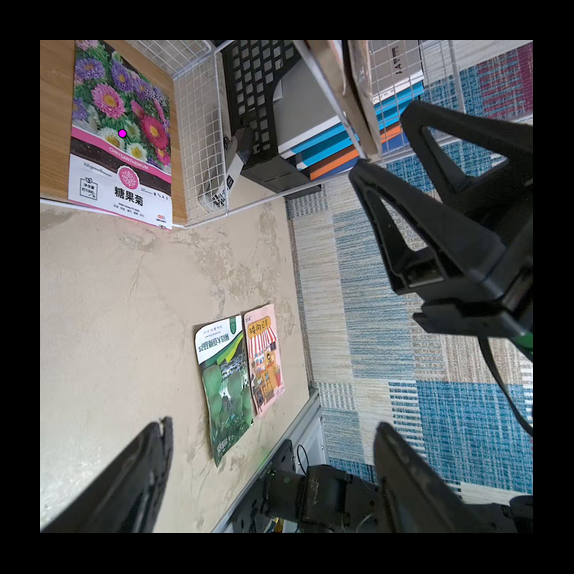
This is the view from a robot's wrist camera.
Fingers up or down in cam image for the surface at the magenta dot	up
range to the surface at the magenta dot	30.1 cm
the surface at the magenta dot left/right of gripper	left
